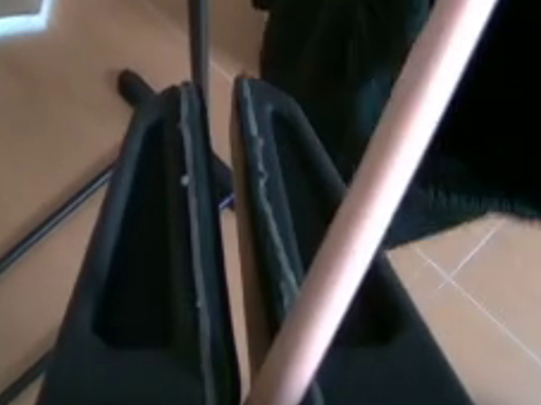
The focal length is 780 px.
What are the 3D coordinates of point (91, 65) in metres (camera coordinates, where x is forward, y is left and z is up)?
(1.400, 0.329, 0.253)

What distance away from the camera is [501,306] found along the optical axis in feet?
4.236

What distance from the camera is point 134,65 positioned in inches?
55.27

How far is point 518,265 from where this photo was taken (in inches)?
51.83

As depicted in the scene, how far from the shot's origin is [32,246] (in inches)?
50.36

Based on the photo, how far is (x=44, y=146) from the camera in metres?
1.342

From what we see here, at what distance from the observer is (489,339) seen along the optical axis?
1.272m

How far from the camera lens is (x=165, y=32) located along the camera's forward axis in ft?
4.700

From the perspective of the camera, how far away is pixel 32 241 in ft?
4.187

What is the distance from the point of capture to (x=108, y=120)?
136.0 cm
